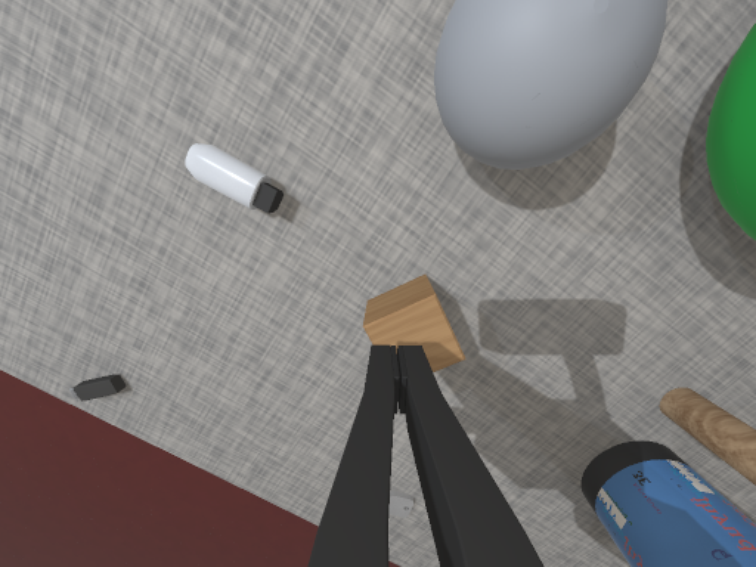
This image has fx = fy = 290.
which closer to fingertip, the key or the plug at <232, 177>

the plug

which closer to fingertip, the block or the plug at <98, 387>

the block

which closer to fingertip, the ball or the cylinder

the ball

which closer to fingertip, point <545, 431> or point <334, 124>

point <334, 124>

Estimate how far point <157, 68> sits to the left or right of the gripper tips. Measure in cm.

11.5 centimeters to the left

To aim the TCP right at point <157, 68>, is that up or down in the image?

up

